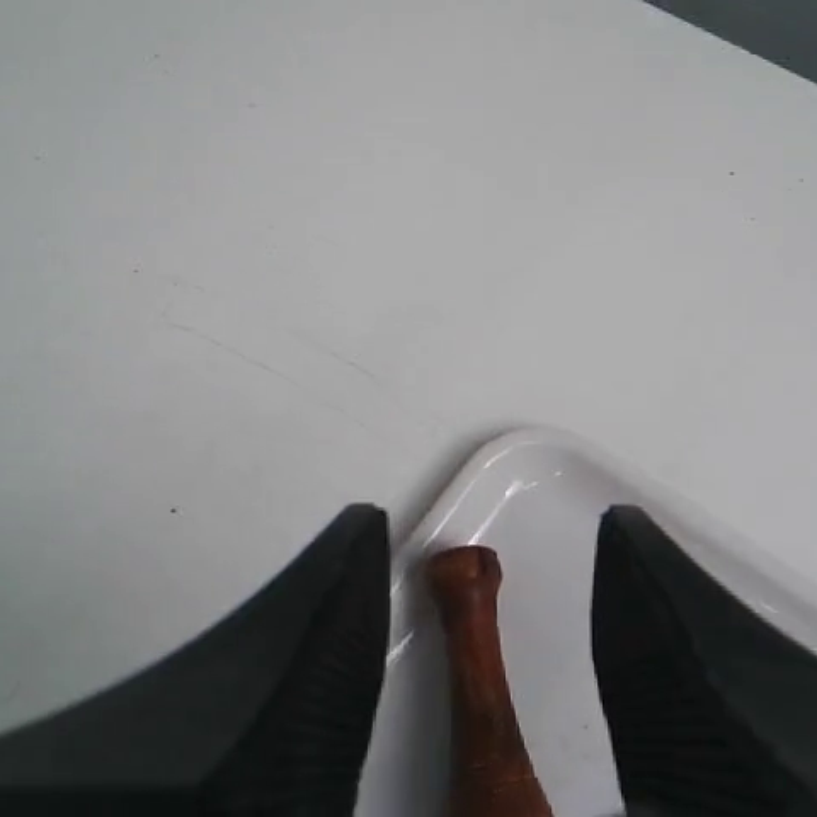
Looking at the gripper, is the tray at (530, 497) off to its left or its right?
right

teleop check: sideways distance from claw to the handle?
0.003 m right

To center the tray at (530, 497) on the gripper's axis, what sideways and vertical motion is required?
0.017 m right, 0.069 m down

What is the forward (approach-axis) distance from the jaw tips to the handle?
0.080 m

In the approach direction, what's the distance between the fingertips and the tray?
0.157 m

